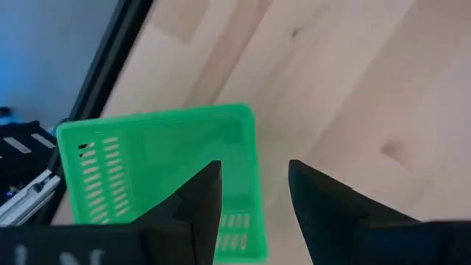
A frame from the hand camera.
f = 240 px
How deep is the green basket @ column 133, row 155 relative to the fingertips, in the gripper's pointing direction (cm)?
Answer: 10.8 cm
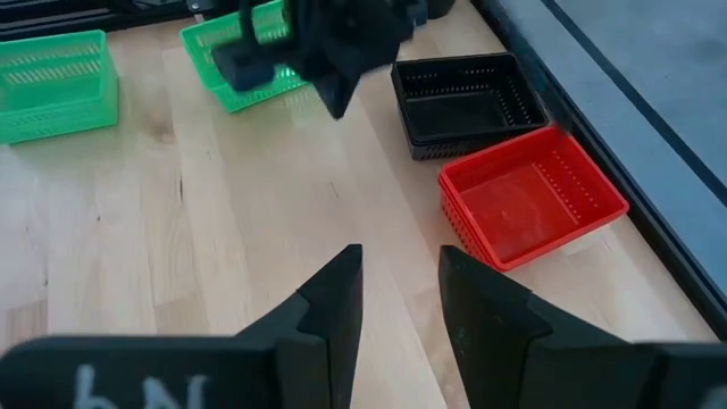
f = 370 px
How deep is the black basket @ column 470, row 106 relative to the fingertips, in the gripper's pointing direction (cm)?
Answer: 40.3 cm
